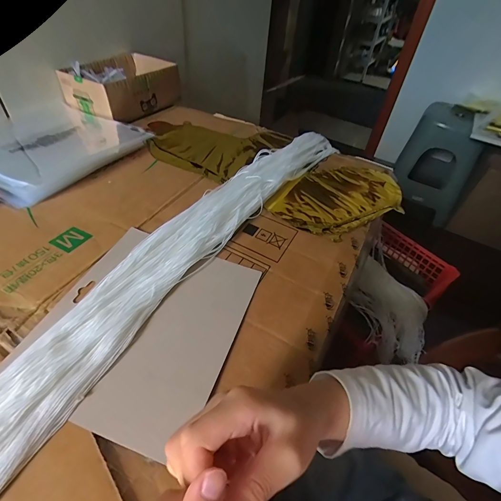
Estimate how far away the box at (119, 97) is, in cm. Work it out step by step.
Opposite edges: (65, 102), (179, 73)
Actual size: about 22.9 cm
Size in the image = sqrt((179 - 65)^2 + (102 - 73)^2) = 118 px
Focal length: about 310 px
Depth = focal length * actual size / size in the image = 310 * 22.9 / 118 = 60.2 cm
